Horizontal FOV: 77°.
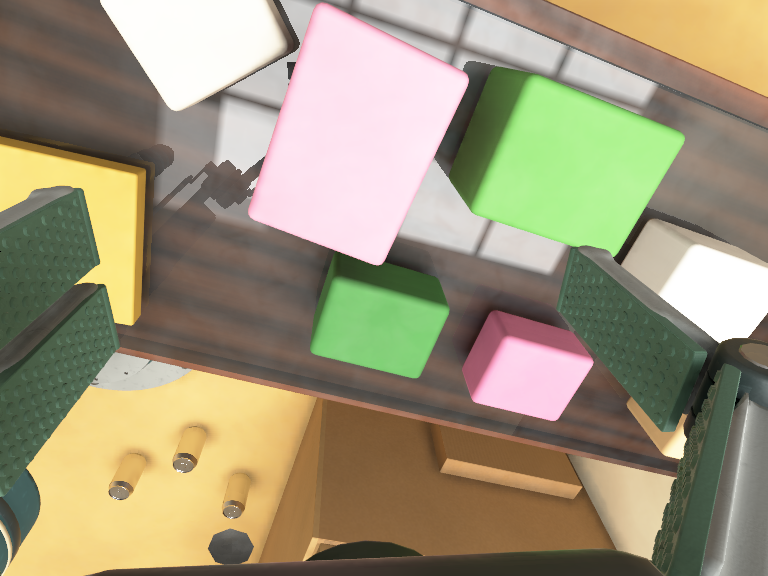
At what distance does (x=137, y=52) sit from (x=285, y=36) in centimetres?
12.2

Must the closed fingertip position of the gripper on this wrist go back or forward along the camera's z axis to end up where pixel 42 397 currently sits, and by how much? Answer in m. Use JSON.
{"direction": "back", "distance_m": 0.040}

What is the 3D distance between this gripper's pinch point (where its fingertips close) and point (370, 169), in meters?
0.248

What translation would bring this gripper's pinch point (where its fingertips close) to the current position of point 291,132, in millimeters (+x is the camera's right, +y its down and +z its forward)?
(-59, -120, 212)

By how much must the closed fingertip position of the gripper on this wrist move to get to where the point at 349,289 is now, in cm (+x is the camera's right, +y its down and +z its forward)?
(-2.0, 0.6, 31.4)

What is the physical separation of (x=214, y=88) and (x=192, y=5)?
0.062 metres

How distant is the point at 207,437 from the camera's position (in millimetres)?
1513

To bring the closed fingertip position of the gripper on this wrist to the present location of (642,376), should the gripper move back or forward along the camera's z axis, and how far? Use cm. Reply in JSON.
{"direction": "back", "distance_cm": 3.8}

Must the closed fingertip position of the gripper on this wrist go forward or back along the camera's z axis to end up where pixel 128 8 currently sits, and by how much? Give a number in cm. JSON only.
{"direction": "forward", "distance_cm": 20.9}

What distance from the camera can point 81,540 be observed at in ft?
5.557

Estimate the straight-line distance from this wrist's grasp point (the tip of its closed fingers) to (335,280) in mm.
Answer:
313

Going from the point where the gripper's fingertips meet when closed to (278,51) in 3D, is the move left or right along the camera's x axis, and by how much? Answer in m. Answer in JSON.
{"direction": "left", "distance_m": 0.074}

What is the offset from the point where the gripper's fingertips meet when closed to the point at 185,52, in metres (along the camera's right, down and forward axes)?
(-0.149, -0.190, 0.226)

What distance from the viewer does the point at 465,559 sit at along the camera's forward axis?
24 millimetres

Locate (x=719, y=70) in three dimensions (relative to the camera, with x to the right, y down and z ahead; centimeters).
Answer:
(76.4, -49.5, 110.5)

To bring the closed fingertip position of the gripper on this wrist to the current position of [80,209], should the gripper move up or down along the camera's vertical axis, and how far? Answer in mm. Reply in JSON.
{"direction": "up", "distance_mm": 20}

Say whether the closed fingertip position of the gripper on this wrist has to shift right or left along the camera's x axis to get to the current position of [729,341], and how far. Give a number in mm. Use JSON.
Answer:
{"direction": "right", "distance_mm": 101}

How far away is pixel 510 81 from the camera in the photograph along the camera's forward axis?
40.8 centimetres

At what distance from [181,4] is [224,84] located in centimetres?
6.4

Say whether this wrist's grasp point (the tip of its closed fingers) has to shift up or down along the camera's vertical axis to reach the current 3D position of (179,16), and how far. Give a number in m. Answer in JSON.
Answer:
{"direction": "up", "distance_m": 0.213}
